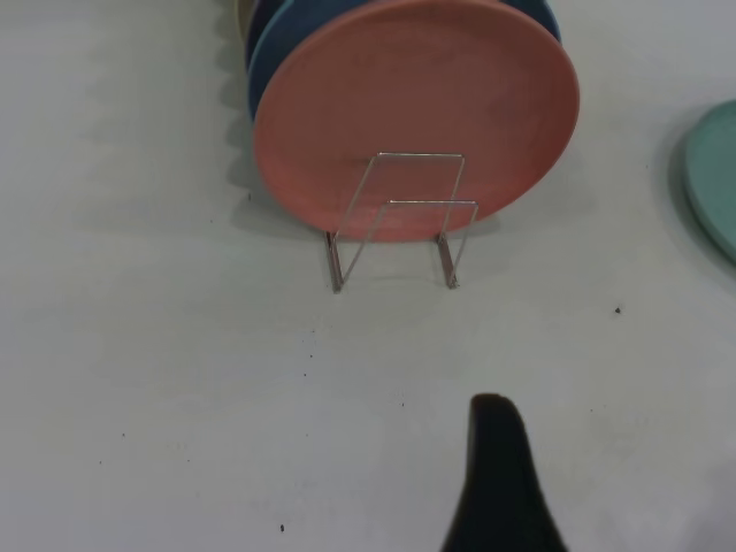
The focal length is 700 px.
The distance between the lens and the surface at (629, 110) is 62.1 cm.
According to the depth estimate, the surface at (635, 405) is 48.9 cm from the camera.
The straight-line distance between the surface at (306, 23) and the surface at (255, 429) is 24.0 cm.
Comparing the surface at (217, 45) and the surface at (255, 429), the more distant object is the surface at (217, 45).
